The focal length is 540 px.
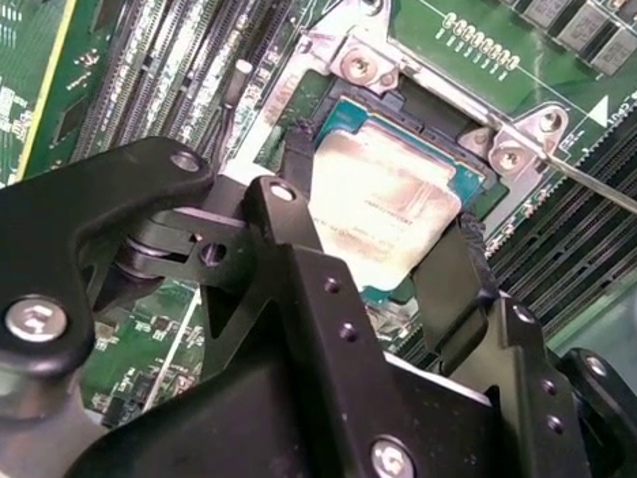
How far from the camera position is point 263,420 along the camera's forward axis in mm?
68

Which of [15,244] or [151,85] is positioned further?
[151,85]

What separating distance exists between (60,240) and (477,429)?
68 mm

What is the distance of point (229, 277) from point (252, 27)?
6.1 cm

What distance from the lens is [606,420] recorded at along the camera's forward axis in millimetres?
101

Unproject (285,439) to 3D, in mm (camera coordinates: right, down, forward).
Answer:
(-4, 25, 67)

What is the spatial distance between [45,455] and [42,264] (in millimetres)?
23

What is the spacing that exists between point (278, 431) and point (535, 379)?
0.049m

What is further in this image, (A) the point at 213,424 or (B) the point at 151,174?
(B) the point at 151,174

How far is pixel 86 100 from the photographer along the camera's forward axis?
0.134 metres

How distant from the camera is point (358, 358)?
0.242 feet

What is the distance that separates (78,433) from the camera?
0.063m

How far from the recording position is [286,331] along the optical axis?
0.081 m

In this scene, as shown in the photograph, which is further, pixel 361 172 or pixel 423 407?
pixel 361 172

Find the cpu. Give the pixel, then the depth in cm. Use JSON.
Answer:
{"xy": [377, 179], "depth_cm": 14.0}

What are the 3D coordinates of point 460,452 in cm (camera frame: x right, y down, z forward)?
(2.1, 3.1, 7.8)

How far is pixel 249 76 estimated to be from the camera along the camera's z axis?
13.5cm

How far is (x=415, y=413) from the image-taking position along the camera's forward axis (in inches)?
3.17
